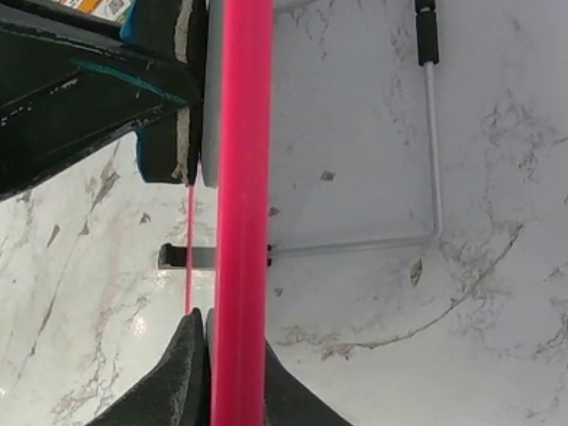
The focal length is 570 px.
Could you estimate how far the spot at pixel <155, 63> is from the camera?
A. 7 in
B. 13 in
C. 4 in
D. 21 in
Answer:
A
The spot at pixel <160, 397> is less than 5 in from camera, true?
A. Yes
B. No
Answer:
A
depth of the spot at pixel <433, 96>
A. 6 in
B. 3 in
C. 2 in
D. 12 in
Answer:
D
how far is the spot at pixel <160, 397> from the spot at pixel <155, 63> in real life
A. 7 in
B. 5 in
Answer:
B
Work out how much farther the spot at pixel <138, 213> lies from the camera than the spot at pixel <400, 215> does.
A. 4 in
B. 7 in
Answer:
A
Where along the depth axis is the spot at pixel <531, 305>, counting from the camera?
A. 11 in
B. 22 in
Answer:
A
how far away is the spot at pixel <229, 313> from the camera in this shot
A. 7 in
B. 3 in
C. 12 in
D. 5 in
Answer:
B
